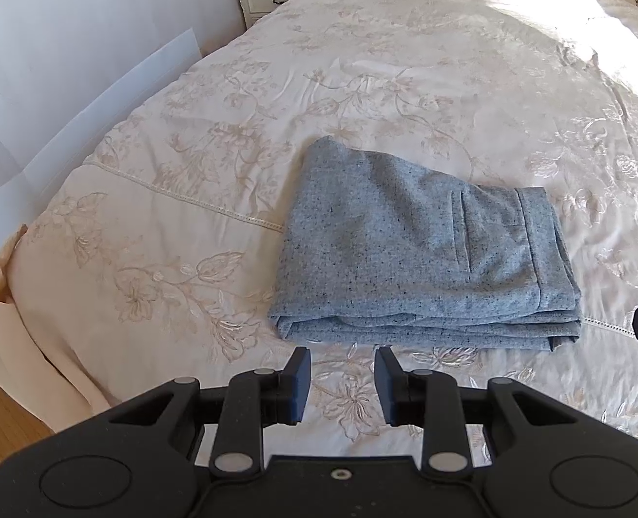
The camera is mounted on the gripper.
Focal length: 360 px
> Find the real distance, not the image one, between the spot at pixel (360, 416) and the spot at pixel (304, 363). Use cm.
17.8 centimetres.
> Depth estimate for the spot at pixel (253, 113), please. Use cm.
52.4 centimetres.
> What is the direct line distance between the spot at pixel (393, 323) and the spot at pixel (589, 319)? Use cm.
21.0 centimetres.
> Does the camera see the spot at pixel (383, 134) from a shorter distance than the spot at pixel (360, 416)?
No.
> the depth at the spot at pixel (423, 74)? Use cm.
55.4 centimetres.
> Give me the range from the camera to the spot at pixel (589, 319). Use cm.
29.3 centimetres.
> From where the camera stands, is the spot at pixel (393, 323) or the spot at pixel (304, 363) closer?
The spot at pixel (304, 363).
